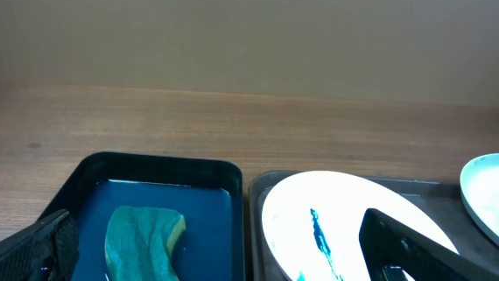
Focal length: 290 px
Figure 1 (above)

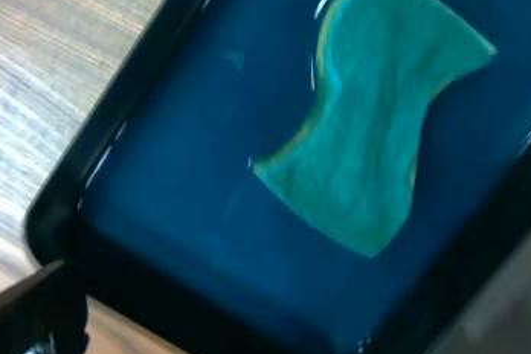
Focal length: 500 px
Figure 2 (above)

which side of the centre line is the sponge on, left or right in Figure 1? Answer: Left.
